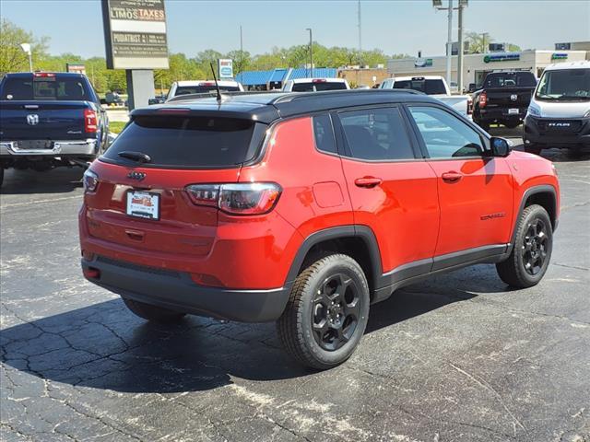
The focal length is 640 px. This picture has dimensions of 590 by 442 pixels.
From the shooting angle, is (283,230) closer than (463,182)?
Yes

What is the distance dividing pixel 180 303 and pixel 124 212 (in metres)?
0.73

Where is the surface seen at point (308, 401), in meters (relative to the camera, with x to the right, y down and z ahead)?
(0.08, 1.04, 3.71)

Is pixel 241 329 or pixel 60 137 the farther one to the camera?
pixel 60 137

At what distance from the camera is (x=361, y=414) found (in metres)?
3.52

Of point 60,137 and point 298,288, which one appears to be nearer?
point 298,288

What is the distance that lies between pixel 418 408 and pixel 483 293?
2.34 metres

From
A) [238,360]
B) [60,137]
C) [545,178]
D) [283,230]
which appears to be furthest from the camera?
[60,137]

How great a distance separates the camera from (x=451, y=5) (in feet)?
111

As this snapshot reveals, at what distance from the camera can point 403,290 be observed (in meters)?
5.79

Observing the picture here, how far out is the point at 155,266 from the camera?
12.6 ft

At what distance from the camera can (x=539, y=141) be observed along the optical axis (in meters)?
14.8

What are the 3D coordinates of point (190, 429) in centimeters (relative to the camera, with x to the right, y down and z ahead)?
(-56, 111, 342)

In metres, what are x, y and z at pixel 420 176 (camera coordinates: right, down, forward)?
(0.89, -0.32, 4.53)

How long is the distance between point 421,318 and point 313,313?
1.42 m

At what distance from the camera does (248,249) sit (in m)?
3.56

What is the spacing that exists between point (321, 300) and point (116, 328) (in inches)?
74.5

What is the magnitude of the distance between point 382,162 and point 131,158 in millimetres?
1654

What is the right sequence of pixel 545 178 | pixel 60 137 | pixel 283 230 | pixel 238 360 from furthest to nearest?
1. pixel 60 137
2. pixel 545 178
3. pixel 238 360
4. pixel 283 230

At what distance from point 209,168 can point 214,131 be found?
306mm

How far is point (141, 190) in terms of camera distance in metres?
3.93

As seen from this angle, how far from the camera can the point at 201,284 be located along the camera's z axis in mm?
3668

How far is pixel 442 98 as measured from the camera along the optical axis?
1592cm
